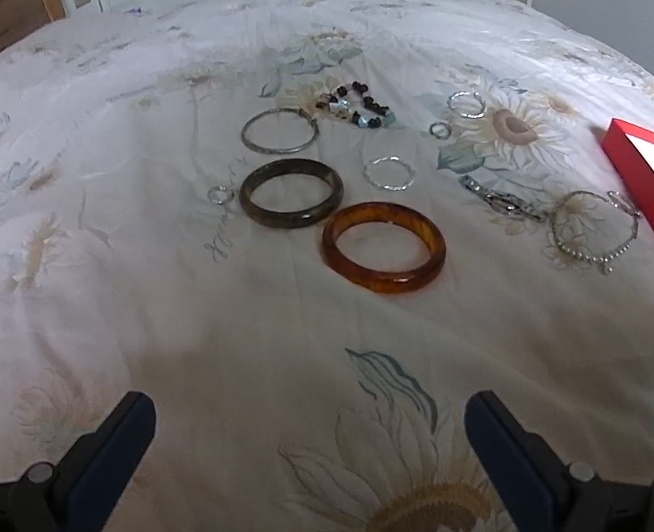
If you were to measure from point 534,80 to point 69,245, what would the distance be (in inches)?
21.37

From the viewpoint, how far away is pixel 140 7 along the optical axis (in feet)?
5.076

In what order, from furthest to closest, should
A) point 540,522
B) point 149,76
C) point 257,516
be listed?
1. point 149,76
2. point 257,516
3. point 540,522

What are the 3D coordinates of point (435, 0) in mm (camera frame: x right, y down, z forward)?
(289, -698, 754)

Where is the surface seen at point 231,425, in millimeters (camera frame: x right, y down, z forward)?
(-44, 74, 157)

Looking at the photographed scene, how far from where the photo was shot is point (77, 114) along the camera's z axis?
1.295 ft

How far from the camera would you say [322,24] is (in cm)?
52.6

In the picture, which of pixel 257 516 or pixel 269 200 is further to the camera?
pixel 269 200

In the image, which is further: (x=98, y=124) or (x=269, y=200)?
(x=98, y=124)

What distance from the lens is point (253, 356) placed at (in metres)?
0.179

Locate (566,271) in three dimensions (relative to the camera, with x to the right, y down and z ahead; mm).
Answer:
(162, 1, 212)

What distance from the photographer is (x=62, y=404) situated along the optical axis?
0.530 ft

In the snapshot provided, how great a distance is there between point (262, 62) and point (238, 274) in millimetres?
357

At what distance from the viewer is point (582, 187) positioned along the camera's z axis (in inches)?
10.45

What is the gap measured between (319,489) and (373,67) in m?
0.405

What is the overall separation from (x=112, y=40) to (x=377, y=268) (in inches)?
38.25

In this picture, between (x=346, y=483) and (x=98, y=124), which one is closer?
(x=346, y=483)

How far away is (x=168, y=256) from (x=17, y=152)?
0.387 metres

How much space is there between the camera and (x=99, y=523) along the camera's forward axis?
57mm

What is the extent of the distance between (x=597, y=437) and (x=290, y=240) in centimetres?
21.9

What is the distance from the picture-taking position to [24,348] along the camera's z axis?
18.4 centimetres

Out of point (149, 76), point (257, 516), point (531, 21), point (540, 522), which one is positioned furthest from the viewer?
point (531, 21)

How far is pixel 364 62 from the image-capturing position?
38.5 centimetres
